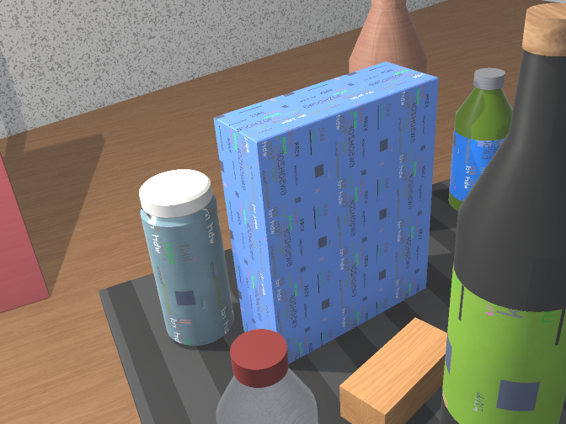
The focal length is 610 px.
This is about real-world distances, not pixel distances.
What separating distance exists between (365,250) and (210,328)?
0.151 metres

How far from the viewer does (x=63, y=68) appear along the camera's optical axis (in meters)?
2.734

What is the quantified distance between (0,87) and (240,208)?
2.491 m

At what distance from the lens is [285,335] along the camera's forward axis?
0.504 metres

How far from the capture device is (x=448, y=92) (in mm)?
2739

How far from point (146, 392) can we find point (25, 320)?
123.8 centimetres

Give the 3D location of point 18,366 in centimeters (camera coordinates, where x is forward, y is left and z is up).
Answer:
(145.5, 63.4, -37.1)

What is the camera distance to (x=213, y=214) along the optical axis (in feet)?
1.620

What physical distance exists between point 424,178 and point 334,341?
16.1cm

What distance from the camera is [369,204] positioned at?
49.8 cm

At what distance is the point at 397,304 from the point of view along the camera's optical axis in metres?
0.577

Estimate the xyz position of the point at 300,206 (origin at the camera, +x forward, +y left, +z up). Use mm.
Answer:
(455, -13, 4)

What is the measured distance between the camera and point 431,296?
584 mm

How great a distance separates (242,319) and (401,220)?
16.5cm

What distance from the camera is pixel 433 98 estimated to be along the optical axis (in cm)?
49.1

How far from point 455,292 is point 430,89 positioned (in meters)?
0.183

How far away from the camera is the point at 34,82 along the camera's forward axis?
268.0cm

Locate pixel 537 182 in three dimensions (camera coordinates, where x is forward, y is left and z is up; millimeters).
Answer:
(314, -129, 15)
